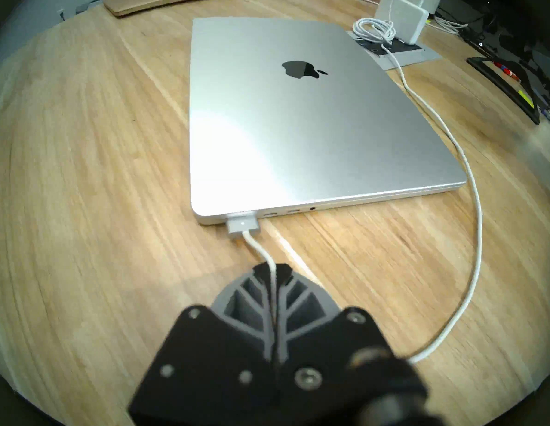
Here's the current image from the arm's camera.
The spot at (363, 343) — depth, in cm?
6 centimeters.
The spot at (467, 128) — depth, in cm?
24 centimeters.
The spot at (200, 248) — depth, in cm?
13 centimeters.
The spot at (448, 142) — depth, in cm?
22 centimeters.
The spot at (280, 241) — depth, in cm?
14 centimeters.
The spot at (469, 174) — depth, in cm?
20 centimeters.
